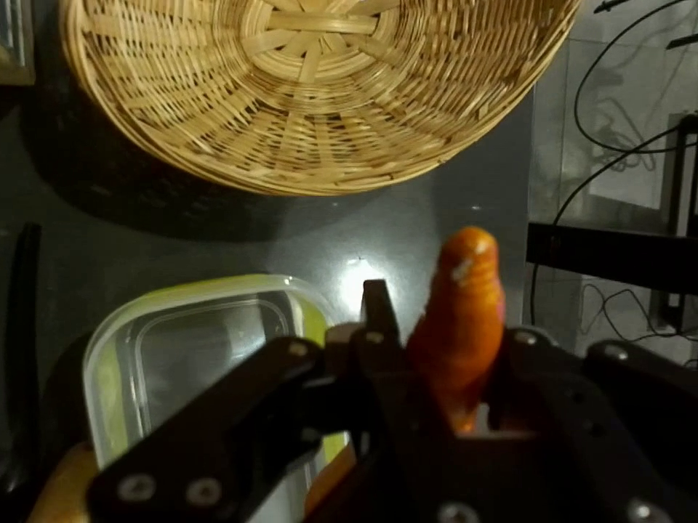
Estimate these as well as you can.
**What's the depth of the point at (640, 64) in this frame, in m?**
Roughly 1.458 m.

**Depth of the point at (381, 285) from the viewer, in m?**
About 0.165 m.

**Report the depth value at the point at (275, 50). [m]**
0.282 m.

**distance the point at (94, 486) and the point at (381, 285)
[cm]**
Close to 10.1 cm.

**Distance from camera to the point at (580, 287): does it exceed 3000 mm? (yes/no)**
no

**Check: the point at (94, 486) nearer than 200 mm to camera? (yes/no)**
yes

